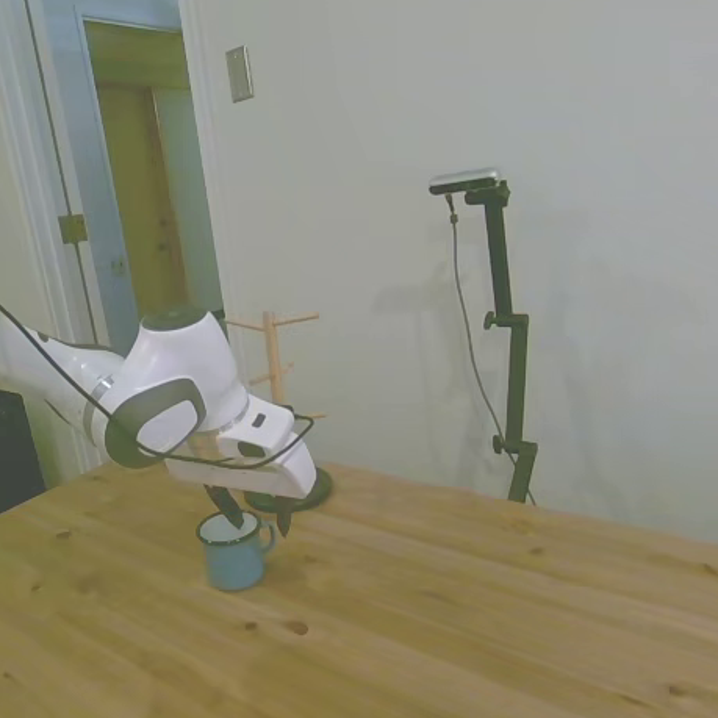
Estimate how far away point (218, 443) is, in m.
0.683
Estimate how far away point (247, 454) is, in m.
0.685
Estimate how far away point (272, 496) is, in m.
0.756
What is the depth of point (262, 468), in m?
0.722
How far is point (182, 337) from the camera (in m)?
0.616
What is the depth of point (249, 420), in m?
0.694
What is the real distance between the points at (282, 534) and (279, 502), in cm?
6.4
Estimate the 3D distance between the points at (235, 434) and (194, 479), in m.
0.142
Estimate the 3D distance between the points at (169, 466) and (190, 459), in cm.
4.1
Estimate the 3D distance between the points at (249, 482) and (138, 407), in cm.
21.0
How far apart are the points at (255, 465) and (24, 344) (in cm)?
28.8
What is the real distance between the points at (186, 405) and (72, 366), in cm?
14.3
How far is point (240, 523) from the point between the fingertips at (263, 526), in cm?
3.2
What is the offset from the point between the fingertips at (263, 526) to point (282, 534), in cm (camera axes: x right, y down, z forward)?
2.5, 0.2, -2.9
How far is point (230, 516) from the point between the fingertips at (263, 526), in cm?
4.6
